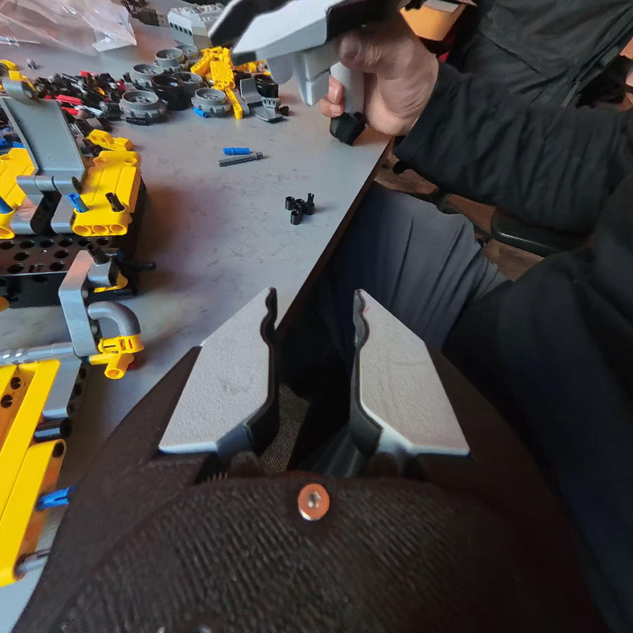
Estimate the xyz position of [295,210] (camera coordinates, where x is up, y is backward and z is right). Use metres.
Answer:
(0.084, -0.211, -0.016)

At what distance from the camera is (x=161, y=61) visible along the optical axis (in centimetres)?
29.4

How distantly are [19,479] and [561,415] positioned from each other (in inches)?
8.89

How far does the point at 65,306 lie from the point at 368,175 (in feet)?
0.864

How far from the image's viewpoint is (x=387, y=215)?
32.5 cm

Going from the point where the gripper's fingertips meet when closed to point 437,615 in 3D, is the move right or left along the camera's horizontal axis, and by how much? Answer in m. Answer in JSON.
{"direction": "right", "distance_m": 0.018}

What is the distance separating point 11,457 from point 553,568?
15.6 cm

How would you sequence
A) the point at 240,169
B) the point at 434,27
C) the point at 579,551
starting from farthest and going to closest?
the point at 434,27 > the point at 240,169 > the point at 579,551

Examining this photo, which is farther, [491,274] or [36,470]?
[491,274]

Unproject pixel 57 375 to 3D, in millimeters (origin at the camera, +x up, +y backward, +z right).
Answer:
(-25, -113, -110)

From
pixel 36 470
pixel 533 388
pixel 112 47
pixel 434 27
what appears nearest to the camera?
pixel 36 470

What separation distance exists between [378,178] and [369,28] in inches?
58.47

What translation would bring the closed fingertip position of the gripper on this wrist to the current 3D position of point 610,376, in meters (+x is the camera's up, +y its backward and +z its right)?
(-0.043, 0.027, 0.138)

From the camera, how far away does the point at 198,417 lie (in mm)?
69

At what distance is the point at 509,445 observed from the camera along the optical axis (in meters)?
0.063

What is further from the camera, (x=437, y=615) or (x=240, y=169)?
(x=240, y=169)

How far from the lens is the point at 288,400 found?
0.803 meters

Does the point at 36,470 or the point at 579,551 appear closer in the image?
the point at 36,470

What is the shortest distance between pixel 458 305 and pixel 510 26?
893 millimetres

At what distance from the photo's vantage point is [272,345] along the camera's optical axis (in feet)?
0.350

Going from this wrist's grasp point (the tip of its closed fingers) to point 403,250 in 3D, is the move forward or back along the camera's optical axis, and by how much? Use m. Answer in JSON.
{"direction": "forward", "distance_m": 0.156}

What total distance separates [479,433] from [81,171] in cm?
22.3

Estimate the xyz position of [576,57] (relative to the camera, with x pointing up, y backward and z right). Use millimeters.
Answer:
(603, -617, 604)

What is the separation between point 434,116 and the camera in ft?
0.894

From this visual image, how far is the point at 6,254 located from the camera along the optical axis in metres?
0.127

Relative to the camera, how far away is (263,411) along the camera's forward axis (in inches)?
2.79

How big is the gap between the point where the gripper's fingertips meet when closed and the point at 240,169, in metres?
0.161
